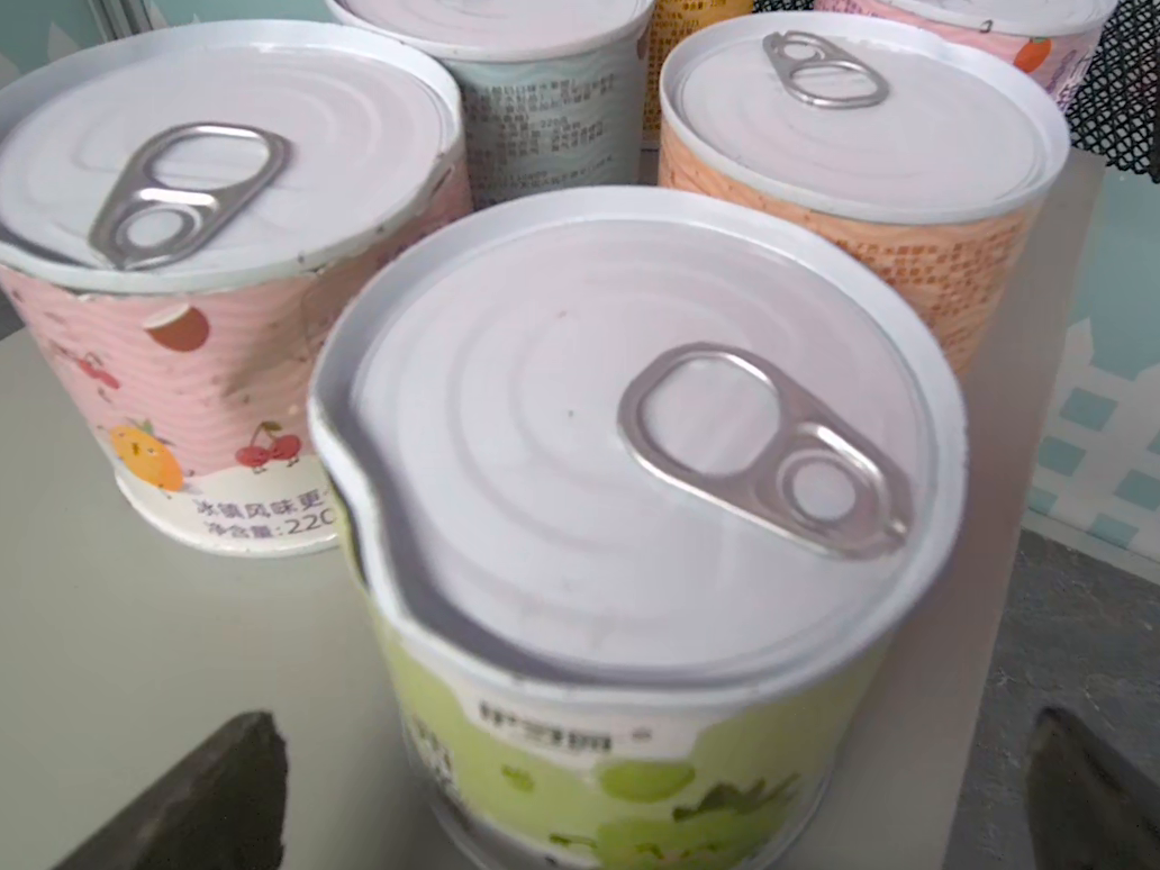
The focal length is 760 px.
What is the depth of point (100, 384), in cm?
11.1
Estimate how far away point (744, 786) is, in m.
0.080
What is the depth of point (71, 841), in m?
0.105
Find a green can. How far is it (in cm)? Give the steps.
Location: (632, 508)
Edge pixels: (376, 628), (966, 439)
Apparent size = sqrt((966 - 376)**2 + (628 - 439)**2) = 620 px
True size ~ 6.4 cm
Depth = focal length * true size / apparent size = 760 * 6.4 / 620 = 7.8 cm
